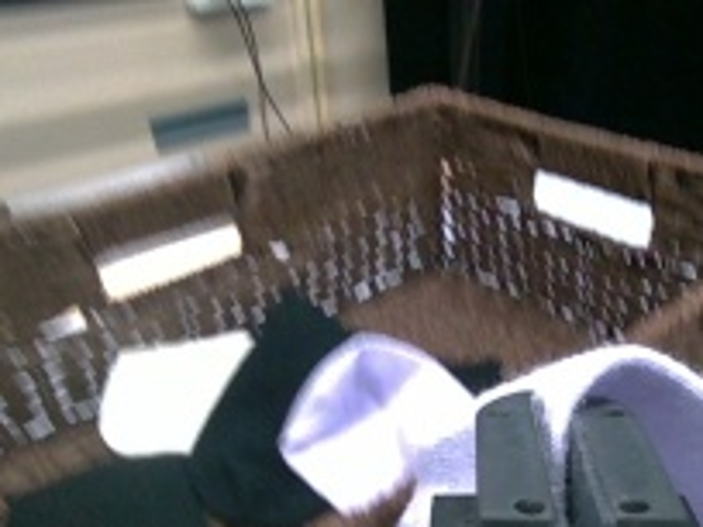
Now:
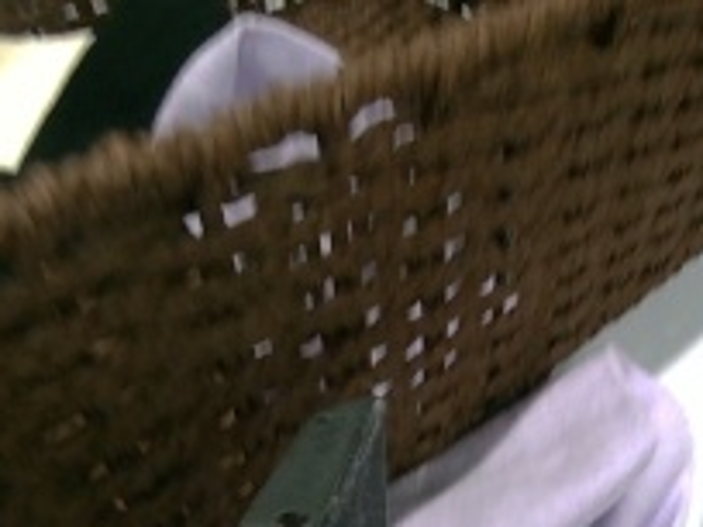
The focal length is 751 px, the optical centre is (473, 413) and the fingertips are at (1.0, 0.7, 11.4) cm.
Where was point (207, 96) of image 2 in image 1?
[332, 397]
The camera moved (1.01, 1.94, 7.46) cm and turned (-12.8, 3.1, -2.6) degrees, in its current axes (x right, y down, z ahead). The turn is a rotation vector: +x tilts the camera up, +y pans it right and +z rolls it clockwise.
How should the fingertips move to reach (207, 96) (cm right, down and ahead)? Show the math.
In image 1: (332, 397)
Lens distortion: small
With the camera's turn undone = (332, 397) rotated by (12.8, -3.1, 2.6) degrees = (289, 217)
Disparity in y = 217 − 96 = 121 px
Pixels from centre = 217 − 413 = -196 px
Depth = (focal length × move down − pixels from centre × move ahead) ÷ disparity = (751 × 1.94 − (-196) × 7.46) ÷ 121 = (1456.94 − (-1462.16)) ÷ 121 = 2919.1 ÷ 121 = 24.1 cm
Right of the camera = (x − centre x) × depth ÷ focal length = (207 − 473) × 24.1 ÷ 751 = -8.5 cm
Down from the camera = (y − centre y) × depth ÷ focal length = (96 − 413) × 24.1 ÷ 751 = -10.2 cm
From the fingertips = (right, down, depth) − fingertips = (-8.5, -10.2, 24.1) − (1.0, 0.7, 11.4) = (-9.5, -10.9, 12.7) cm
If I closed now, would that point be between the fingertips? no
